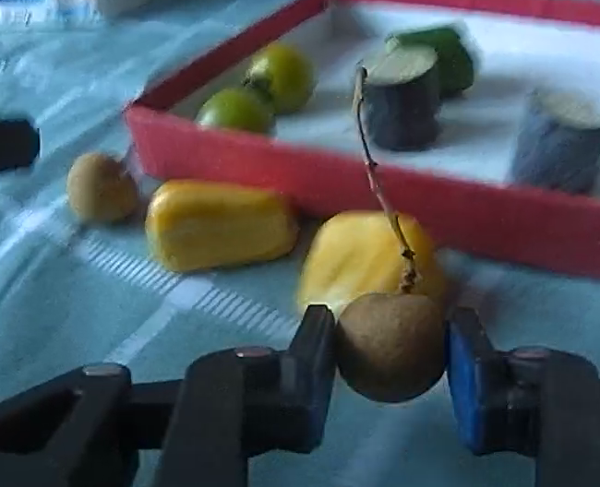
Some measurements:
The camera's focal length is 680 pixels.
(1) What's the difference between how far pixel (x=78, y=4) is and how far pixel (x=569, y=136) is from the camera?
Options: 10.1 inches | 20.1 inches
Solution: 10.1 inches
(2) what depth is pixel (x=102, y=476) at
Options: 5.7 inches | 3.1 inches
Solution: 3.1 inches
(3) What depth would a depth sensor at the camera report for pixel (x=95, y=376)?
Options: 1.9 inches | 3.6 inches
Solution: 3.6 inches
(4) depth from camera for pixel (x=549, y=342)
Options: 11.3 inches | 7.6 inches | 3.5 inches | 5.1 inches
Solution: 7.6 inches
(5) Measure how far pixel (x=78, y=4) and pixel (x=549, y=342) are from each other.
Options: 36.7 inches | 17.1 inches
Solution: 17.1 inches
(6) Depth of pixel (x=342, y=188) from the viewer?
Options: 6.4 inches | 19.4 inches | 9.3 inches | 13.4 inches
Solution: 9.3 inches
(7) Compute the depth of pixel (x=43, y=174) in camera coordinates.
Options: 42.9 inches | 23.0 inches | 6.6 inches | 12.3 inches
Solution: 12.3 inches
